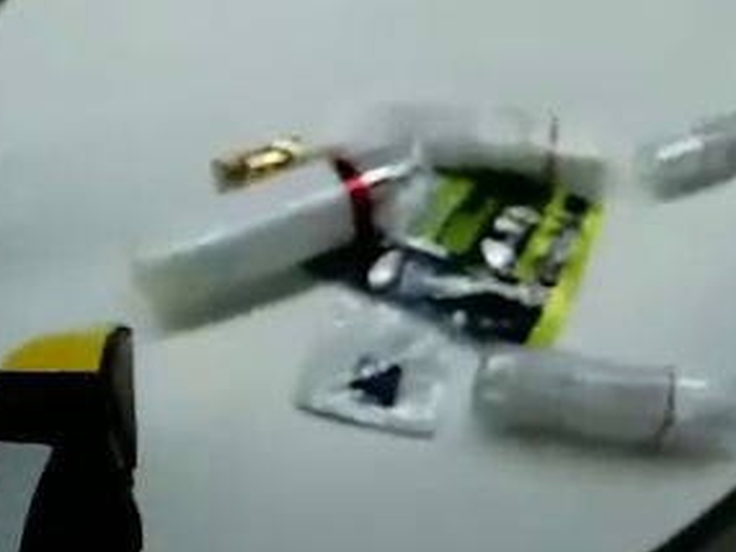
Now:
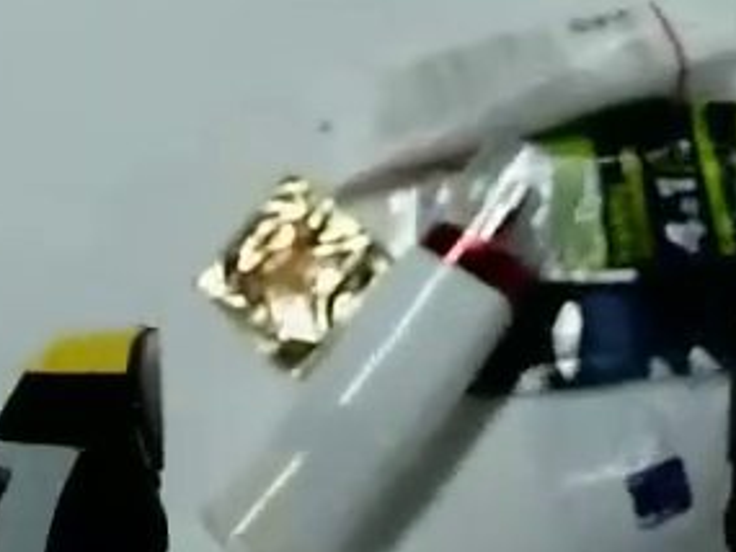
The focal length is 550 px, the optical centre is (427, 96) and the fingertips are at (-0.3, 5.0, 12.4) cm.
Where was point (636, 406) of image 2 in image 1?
[407, 326]
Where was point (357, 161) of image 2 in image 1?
[333, 139]
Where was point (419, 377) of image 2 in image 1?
[278, 239]
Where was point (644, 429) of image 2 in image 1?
[403, 342]
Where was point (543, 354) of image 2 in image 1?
[366, 270]
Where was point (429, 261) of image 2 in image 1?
[329, 179]
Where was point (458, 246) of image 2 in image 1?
[351, 183]
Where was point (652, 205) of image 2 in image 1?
[485, 227]
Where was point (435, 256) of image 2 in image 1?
[335, 178]
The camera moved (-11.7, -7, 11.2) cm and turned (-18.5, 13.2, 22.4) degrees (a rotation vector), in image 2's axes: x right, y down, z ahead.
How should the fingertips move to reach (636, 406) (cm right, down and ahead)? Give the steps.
Match in image 1: (407, 326)
Lens distortion: too large to triangulate
Depth by eye ≈ 15.5 cm
Right of the camera ≈ 7.1 cm
Down from the camera ≈ 10.5 cm
From the fingertips = (right, down, depth) - fingertips = (7.1, 10.5, 15.5) - (-0.3, 5.0, 12.4) = (7.4, 5.5, 3.1) cm
Between the fingers? no
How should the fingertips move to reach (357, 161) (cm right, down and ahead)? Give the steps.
Match in image 1: (333, 139)
Lens distortion: small
Corrected for the turn = (333, 139) rotated by (18.5, -13.2, -22.4) degrees = (184, 22)
Disparity in x = 184 - 357 = -173 px
Pixels from centre = 184 - 427 = -243 px
Depth = (focal length · move right - pixels from centre · move ahead) / disparity = (550 · (-11.7) - (-243) · 11.2) / (-173) = (-6435 - (-2721.6)) / (-173) = -3713.4 / (-173) = 21.5 cm
Right of the camera = (x - centre x) · depth / focal length = (357 - 427) · 21.5 / 550 = -2.7 cm
Down from the camera = (y - centre y) · depth / focal length = (161 - 96) · 21.5 / 550 = 2.5 cm
From the fingertips = (right, down, depth) - fingertips = (-2.7, 2.5, 21.5) - (-0.3, 5.0, 12.4) = (-2.4, -2.5, 9.1) cm
Between the fingers? no
